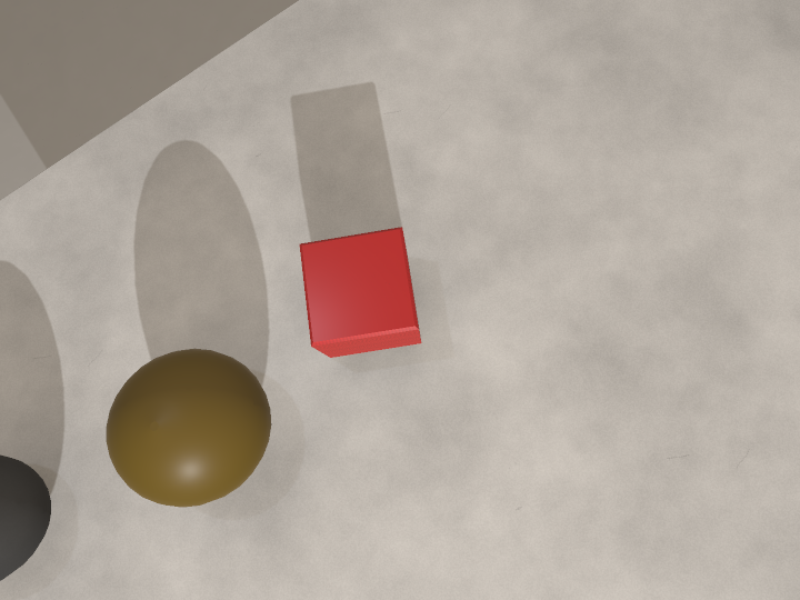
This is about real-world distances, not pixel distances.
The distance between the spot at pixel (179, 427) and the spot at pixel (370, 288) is 9 centimetres.
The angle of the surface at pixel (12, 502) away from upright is 22°.
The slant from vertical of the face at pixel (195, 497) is 25°.
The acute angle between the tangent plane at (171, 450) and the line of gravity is 68°.
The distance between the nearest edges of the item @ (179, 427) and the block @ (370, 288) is 3 centimetres.
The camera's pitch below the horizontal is 77°.
